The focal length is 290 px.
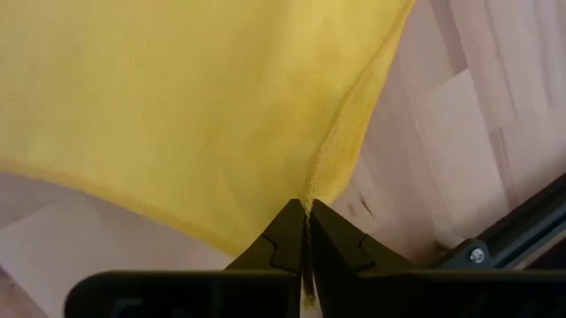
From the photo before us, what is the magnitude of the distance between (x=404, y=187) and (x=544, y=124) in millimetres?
123

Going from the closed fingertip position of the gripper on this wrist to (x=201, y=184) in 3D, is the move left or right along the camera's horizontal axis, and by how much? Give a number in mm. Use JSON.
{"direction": "left", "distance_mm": 49}

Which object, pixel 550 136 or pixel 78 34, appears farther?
pixel 550 136

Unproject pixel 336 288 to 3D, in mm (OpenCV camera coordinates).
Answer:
(14, 31, 70)

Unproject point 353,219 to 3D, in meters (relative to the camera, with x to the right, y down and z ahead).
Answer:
(0.045, 0.036, 0.175)

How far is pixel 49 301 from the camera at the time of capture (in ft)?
0.45

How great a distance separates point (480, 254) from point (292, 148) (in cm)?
13.9

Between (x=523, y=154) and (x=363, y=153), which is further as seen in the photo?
(x=523, y=154)

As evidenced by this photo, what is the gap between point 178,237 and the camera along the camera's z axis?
0.489ft

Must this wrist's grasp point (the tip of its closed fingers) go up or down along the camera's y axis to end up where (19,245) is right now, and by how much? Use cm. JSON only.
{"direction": "down", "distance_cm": 2.0}

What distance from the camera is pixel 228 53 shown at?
0.439 feet

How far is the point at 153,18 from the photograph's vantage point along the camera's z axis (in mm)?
126

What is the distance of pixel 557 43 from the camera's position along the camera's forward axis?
0.20m

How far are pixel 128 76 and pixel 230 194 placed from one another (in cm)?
7.1

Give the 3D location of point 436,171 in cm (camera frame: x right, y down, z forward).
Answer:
(10.2, 0.7, 18.6)

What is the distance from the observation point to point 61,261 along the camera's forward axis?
13.6 centimetres

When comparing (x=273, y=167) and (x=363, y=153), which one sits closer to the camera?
(x=273, y=167)

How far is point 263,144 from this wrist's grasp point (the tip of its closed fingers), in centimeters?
4.6

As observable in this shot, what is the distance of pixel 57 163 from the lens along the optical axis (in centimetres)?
12.6

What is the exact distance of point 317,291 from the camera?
88mm

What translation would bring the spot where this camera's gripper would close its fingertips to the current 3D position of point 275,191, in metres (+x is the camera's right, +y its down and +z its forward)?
(-0.013, -0.003, 0.036)

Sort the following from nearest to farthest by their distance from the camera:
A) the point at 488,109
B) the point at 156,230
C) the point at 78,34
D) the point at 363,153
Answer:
the point at 78,34 → the point at 156,230 → the point at 363,153 → the point at 488,109

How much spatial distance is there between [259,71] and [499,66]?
164mm

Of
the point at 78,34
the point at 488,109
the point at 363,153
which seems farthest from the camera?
the point at 488,109

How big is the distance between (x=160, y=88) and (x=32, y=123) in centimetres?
5.4

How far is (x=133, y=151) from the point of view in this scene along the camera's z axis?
132 mm

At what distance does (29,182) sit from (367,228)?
0.582 ft
